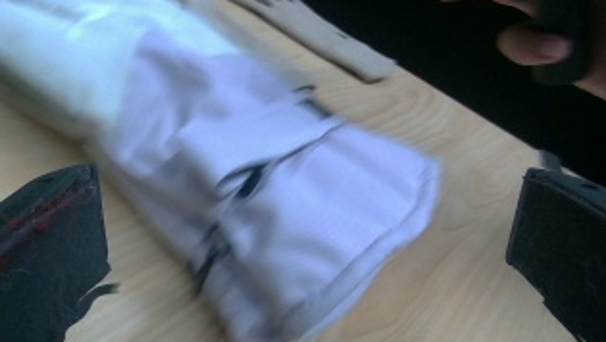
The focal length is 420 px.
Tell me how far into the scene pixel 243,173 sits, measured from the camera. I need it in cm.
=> 15.1 cm
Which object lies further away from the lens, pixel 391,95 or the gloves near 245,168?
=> pixel 391,95
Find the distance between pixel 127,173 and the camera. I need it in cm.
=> 17.7 cm
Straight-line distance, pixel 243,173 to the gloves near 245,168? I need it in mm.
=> 3 mm
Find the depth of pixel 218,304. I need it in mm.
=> 156 mm
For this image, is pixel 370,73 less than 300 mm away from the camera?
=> no
